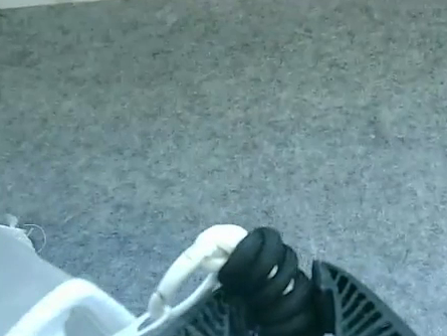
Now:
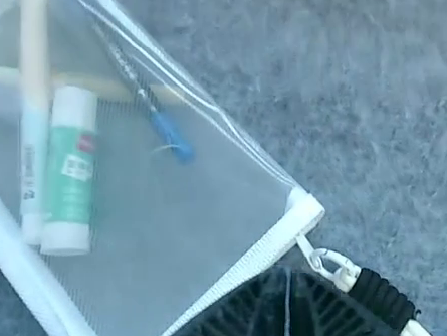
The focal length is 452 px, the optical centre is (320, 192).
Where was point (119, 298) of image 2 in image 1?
out of view
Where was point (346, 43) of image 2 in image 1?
hidden
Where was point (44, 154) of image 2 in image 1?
out of view
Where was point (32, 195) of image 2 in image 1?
out of view
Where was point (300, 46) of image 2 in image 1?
hidden
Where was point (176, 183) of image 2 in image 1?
out of view
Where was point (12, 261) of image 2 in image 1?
out of view
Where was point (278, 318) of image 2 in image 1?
on the gripper
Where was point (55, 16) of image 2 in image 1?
out of view
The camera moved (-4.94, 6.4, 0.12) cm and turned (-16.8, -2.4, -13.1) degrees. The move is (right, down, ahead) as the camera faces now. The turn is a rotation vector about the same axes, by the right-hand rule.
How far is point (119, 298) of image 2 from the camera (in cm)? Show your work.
Same point in image 1: out of view, so can't triangulate
Depth: about 21.9 cm
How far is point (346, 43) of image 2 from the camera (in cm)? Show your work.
Same point in image 1: hidden, so can't triangulate
Depth: about 25.1 cm
